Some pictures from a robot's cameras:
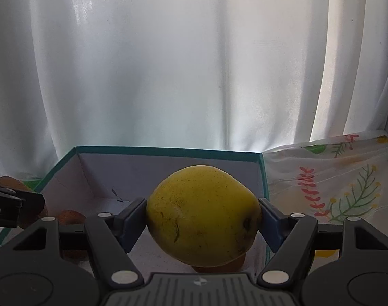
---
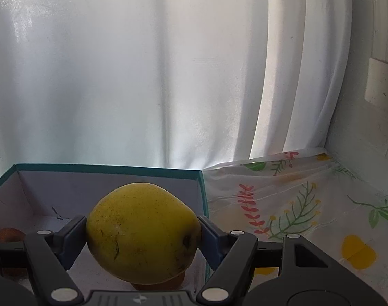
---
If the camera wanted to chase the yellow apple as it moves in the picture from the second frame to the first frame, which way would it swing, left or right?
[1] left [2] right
2
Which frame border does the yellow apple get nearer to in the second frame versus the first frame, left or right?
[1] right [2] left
2
